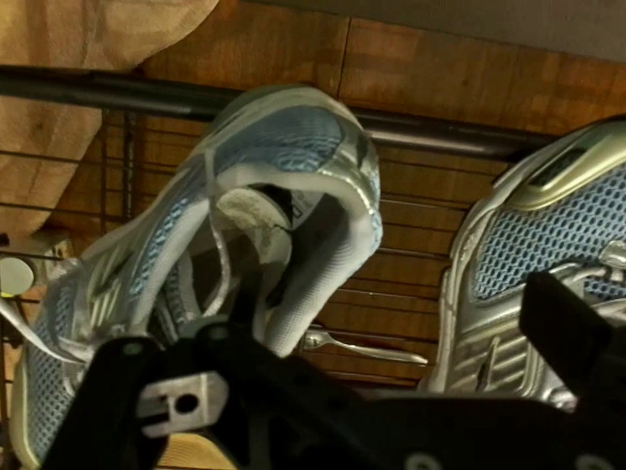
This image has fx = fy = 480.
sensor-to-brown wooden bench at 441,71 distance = 22.1 in
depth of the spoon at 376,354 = 26.2 in
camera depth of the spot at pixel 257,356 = 4.1 in
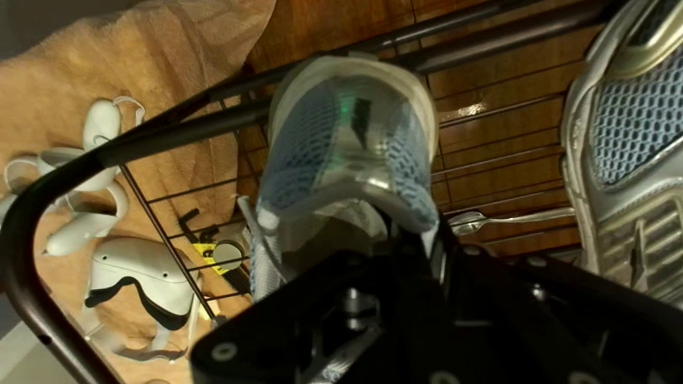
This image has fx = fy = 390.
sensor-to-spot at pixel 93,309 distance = 28.1 in
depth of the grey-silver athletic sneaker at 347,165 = 5.0 in
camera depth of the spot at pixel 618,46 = 7.0 in
